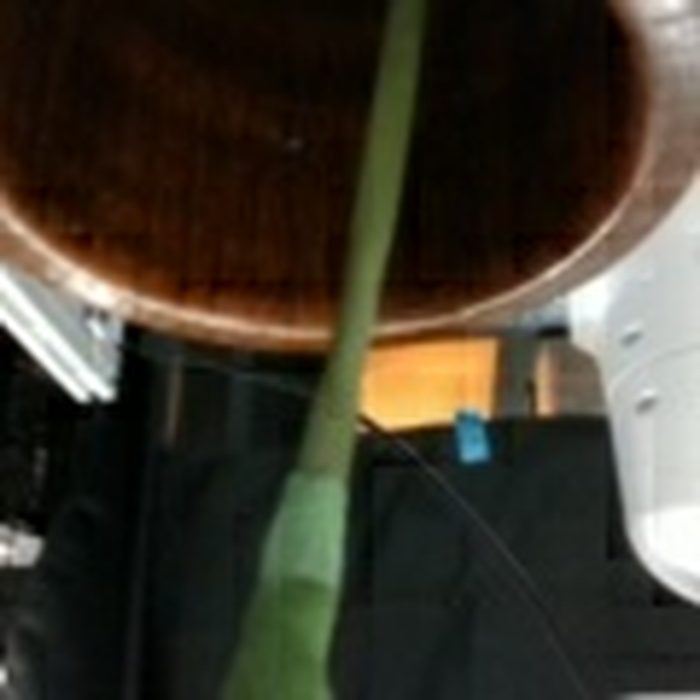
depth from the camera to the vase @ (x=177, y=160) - 0.14 m
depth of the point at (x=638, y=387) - 0.41 m
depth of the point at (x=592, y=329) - 0.48 m
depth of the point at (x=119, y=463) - 1.19 m
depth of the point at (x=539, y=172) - 0.12 m
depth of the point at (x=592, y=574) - 1.15 m
